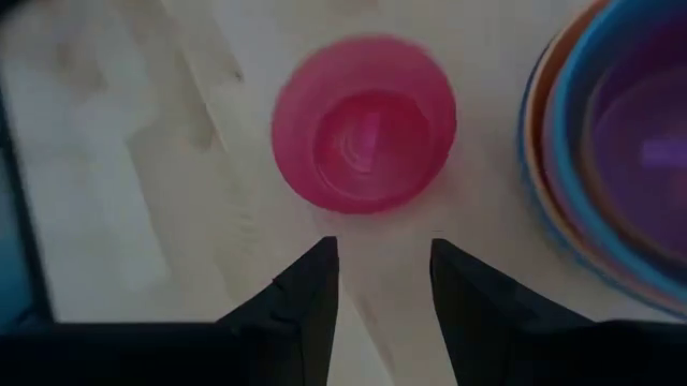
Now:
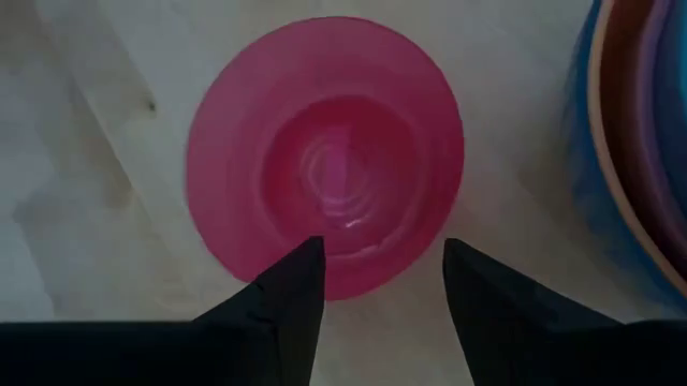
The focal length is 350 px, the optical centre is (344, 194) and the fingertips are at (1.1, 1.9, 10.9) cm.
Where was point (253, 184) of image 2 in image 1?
[309, 149]
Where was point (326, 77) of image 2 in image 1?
[370, 75]
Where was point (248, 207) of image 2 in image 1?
[304, 160]
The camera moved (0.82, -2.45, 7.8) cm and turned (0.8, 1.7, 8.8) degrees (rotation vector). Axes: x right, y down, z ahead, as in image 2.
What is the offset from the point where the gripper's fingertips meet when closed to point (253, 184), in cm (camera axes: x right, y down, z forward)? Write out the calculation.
In image 1: (309, 149)
Lens distortion: small
With the camera's turn undone = (309, 149) rotated by (-0.8, -1.7, -8.8) degrees = (292, 160)
Disparity in x = 292 - 253 = 39 px
Pixels from centre = 292 - 344 = -52 px
Depth = (focal length · move right - pixels from centre · move ahead) / disparity = (350 · 0.82 - (-52) · 7.8) / 39 = (287 - (-405.6)) / 39 = 692.6 / 39 = 17.8 cm
Right of the camera = (x - centre x) · depth / focal length = (253 - 344) · 17.8 / 350 = -4.6 cm
Down from the camera = (y - centre y) · depth / focal length = (184 - 194) · 17.8 / 350 = -0.5 cm
Offset = (right, down, depth) - fingertips = (-4.6, -0.5, 17.8) - (1.1, 1.9, 10.9) = (-5.7, -2.4, 6.9) cm
Is that point where the fingertips would close? no
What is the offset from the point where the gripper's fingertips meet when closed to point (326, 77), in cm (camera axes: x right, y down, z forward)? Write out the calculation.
In image 1: (370, 75)
Lens distortion: small
With the camera's turn undone = (370, 75) rotated by (-0.8, -1.7, -8.8) degrees = (342, 79)
Disparity in x = 342 - 326 = 16 px
Pixels from centre = 342 - 344 = -2 px
Depth = (focal length · move right - pixels from centre · move ahead) / disparity = (350 · 0.82 - (-2) · 7.8) / 16 = (287 - (-15.6)) / 16 = 302.6 / 16 = 18.9 cm
Right of the camera = (x - centre x) · depth / focal length = (326 - 344) · 18.9 / 350 = -1.0 cm
Down from the camera = (y - centre y) · depth / focal length = (77 - 194) · 18.9 / 350 = -6.3 cm
Offset = (right, down, depth) - fingertips = (-1.0, -6.3, 18.9) - (1.1, 1.9, 10.9) = (-2.1, -8.2, 8.0) cm
Is that point where the fingertips would close? no
